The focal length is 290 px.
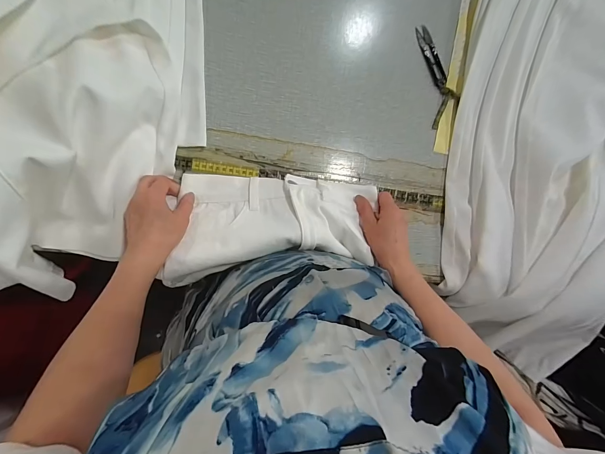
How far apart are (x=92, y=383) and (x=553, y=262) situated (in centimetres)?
62.8

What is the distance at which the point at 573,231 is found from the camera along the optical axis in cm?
45.3

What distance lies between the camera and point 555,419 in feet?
1.839

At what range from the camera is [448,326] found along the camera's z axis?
35.3cm

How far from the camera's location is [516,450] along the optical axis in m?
0.149

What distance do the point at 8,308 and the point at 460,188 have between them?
107.2 centimetres

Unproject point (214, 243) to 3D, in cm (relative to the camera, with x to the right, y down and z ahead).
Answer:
(-11.4, 2.2, 37.5)

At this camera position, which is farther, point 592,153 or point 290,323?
point 592,153

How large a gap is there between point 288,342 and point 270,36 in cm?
44.6

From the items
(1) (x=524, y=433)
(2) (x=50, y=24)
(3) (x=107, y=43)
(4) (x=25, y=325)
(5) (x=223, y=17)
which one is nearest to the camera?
(1) (x=524, y=433)

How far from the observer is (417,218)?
49.3 centimetres

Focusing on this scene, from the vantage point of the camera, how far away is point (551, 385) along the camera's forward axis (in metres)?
0.571

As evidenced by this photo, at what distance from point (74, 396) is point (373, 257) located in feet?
1.186

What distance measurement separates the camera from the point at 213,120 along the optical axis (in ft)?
1.423

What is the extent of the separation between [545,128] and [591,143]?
0.081 m

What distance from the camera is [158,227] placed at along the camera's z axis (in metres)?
0.340

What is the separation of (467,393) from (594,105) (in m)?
0.535

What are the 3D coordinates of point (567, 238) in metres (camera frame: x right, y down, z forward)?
(0.415, 0.017, 0.450)

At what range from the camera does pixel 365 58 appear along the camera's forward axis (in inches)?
18.13

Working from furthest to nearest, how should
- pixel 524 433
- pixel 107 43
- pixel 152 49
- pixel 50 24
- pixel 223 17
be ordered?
pixel 223 17, pixel 152 49, pixel 107 43, pixel 50 24, pixel 524 433

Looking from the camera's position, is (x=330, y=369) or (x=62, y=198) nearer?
(x=330, y=369)

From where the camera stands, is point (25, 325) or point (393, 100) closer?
point (393, 100)

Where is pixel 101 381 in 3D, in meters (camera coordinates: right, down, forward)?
(-0.187, 0.144, 0.268)
